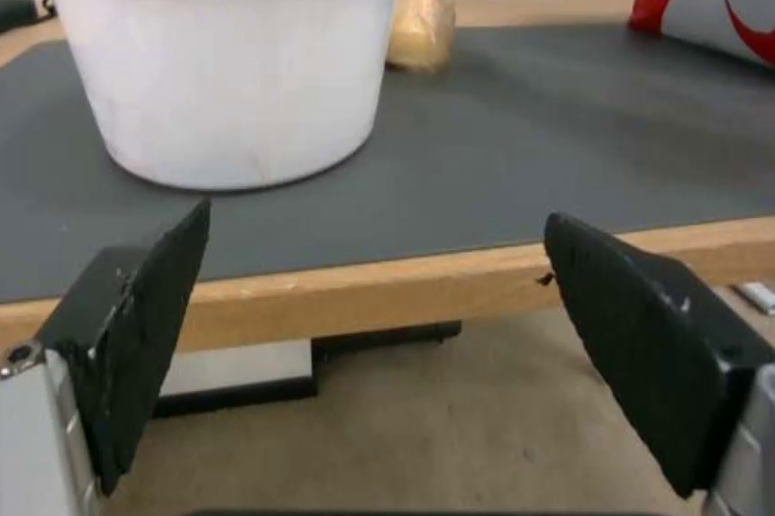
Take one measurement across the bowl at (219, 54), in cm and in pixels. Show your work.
Real size ≈ 17.7 cm
Endpoints: (65, 34), (382, 75)
Size in the image = √((382 − 65)² + (75 − 34)²) = 320 px
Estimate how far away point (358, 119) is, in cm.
27.1
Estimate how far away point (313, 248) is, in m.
0.219
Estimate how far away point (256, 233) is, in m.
0.226
